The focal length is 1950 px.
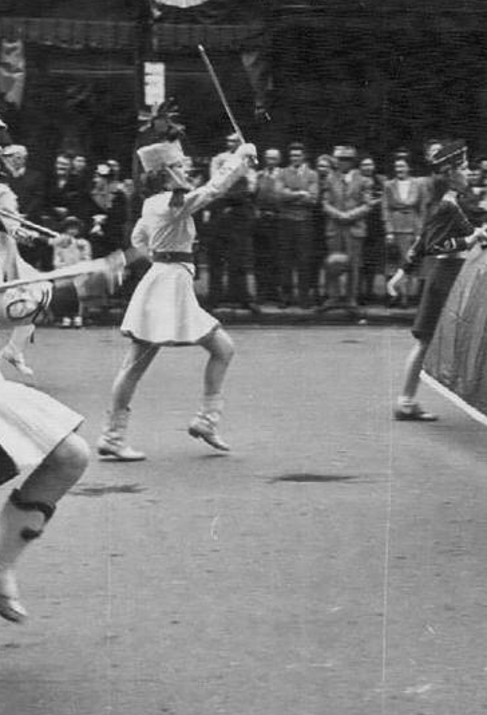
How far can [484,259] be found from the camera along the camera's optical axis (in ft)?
41.1

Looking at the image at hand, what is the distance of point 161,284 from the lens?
10.9m

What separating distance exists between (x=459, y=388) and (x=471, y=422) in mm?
775

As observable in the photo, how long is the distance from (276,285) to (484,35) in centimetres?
653

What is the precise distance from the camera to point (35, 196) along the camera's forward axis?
19.9 meters

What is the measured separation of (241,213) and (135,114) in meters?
4.30

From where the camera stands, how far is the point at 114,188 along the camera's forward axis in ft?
67.9

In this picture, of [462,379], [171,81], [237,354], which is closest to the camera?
[462,379]

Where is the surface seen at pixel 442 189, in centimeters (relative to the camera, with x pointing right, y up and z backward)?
(126, 106, -1233)

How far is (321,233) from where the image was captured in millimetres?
20637

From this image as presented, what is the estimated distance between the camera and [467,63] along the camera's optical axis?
25.5m

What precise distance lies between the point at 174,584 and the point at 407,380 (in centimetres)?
522

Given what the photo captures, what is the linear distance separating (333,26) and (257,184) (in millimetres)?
5504

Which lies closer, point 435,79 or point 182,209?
point 182,209

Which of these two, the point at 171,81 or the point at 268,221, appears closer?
the point at 268,221

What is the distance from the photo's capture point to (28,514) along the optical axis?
6.37 metres

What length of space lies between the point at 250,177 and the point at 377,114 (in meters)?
5.24

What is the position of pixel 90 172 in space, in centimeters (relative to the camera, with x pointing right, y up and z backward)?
(-169, 204, -2145)

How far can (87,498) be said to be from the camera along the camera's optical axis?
9.45m

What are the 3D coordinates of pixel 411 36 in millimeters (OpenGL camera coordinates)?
(2197, 4193, -25457)

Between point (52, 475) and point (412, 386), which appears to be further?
point (412, 386)

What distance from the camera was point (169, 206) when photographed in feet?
35.4

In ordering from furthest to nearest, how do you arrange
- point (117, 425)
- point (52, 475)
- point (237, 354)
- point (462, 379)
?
point (237, 354) → point (462, 379) → point (117, 425) → point (52, 475)
